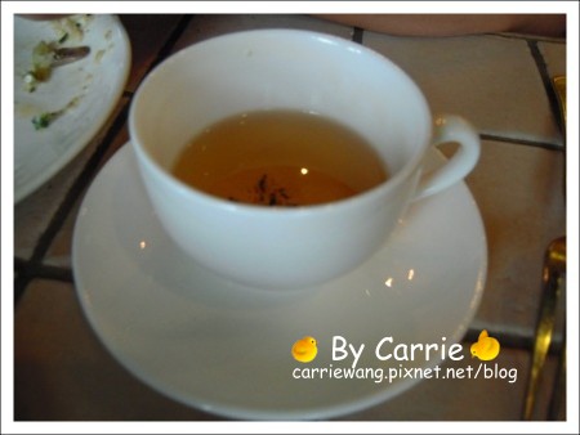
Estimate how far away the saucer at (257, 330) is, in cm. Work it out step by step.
Edge pixels: (71, 264), (477, 312)
Real span ≈ 16.3 cm
Span in pixels = √((477 − 71)² + (312 − 264)²) = 409 px
Focal length ≈ 470 px
Distance = focal length × real span ÷ span in pixels = 470 × 16.3 ÷ 409 = 18.7 cm
